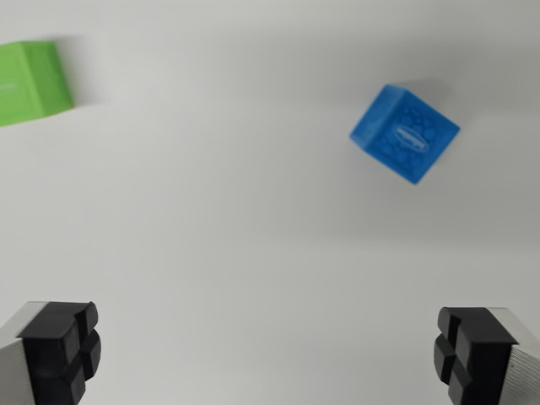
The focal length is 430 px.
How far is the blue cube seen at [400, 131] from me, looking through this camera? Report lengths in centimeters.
32.5

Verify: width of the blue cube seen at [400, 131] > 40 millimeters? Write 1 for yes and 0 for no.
1

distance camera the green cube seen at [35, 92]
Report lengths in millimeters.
308

